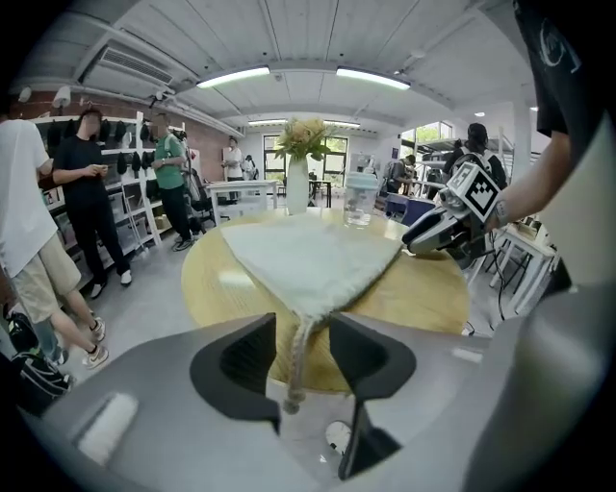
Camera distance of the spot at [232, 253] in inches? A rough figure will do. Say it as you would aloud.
nine inches

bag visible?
yes

